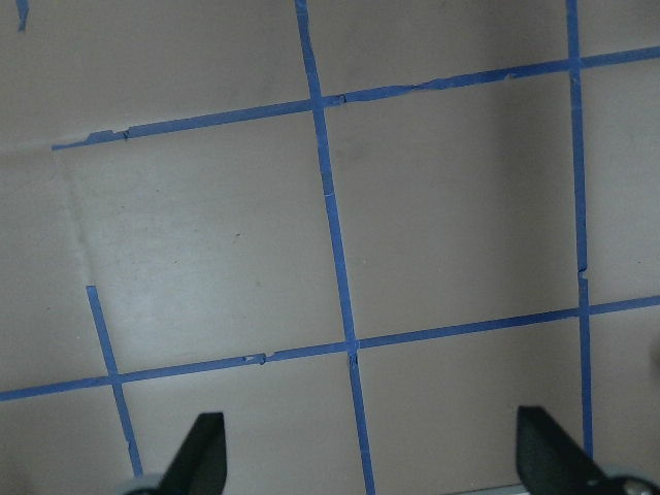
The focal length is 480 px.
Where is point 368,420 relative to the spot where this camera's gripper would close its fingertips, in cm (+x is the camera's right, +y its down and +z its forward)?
(2.7, 12.7, 35.2)

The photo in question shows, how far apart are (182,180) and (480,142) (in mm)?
285

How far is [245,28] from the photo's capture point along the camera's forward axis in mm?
429

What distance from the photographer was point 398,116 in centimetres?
44.7

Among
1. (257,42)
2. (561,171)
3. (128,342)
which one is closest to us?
(257,42)

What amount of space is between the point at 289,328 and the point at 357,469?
0.180m

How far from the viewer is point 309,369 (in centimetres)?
49.9

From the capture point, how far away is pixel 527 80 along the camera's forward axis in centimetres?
44.2

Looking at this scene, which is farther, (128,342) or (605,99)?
(128,342)

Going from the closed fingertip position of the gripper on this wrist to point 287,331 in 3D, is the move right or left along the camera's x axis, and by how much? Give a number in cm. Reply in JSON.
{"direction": "left", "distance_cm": 5.8}

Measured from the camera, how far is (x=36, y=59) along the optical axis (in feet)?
1.416

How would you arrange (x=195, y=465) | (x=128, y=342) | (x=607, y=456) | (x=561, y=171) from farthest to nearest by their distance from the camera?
(x=607, y=456) → (x=128, y=342) → (x=561, y=171) → (x=195, y=465)

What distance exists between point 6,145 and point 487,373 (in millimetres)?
523

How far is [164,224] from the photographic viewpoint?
46.5cm

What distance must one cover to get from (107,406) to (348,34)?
0.445 meters

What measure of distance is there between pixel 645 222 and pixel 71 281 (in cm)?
57.0

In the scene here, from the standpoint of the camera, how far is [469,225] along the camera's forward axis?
470 millimetres

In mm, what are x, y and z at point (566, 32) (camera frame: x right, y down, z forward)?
(213, -195, 433)

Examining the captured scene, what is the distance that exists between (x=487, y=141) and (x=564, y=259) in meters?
0.143

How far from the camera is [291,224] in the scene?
0.467 metres

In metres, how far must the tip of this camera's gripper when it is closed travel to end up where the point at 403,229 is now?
0.324

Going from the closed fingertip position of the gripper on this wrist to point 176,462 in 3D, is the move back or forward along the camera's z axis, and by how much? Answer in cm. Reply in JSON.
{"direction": "back", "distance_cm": 4.4}

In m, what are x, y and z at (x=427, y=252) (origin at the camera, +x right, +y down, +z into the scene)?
(0.094, 0.004, 0.475)

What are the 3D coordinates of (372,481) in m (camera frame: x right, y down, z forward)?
(0.045, 0.258, 0.529)

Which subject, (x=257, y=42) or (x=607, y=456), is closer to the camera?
(x=257, y=42)

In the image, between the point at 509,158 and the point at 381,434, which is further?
the point at 381,434

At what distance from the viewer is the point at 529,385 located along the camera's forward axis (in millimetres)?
507
